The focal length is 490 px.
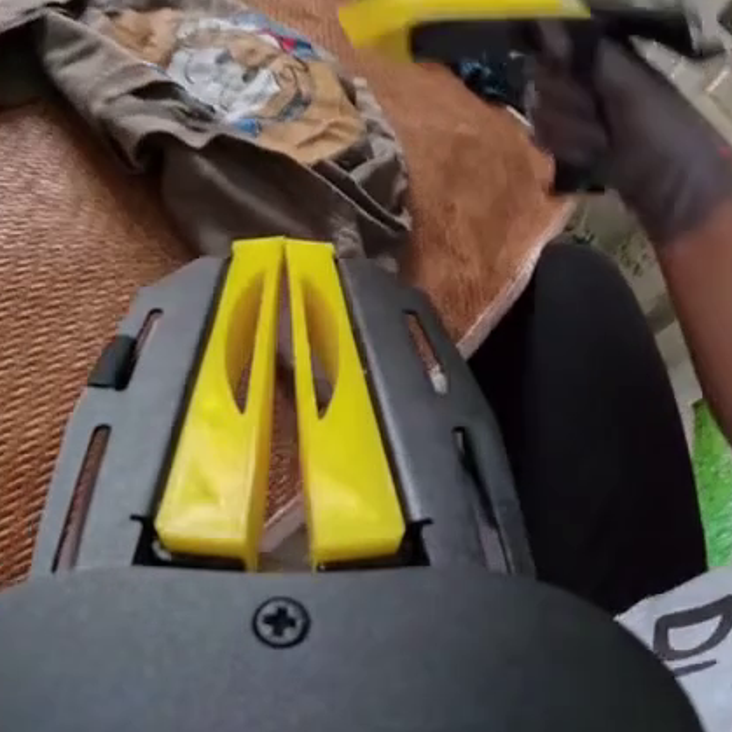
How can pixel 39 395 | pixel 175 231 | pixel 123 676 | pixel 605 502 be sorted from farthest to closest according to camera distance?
pixel 605 502, pixel 175 231, pixel 39 395, pixel 123 676

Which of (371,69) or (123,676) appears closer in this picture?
(123,676)

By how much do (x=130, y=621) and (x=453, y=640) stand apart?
37mm

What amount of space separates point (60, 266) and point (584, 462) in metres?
0.464

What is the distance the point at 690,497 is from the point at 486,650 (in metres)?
0.518

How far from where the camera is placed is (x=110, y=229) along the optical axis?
265mm

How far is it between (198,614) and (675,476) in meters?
0.525

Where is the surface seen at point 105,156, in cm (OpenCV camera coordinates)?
(-17.6, -13.7, 28.1)

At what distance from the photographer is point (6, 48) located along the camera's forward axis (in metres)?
0.246

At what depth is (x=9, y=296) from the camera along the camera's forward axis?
211 millimetres

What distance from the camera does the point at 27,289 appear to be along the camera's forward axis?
219 mm

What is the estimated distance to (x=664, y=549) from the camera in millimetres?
424

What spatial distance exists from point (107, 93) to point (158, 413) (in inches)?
11.46

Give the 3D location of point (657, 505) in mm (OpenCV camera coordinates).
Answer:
(281, 146, 438)

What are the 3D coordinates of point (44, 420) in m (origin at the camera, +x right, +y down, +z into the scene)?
(-0.148, 0.033, 0.202)

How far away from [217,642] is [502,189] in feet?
2.230

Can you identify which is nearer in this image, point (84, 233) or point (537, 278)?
point (84, 233)

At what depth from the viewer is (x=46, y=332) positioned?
0.714ft

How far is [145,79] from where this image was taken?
26.6 cm

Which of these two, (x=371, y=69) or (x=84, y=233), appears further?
(x=371, y=69)

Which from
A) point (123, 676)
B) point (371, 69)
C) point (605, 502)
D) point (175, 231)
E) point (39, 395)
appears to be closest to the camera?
point (123, 676)

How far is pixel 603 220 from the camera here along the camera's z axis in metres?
2.143

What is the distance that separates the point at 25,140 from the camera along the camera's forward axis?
0.811ft
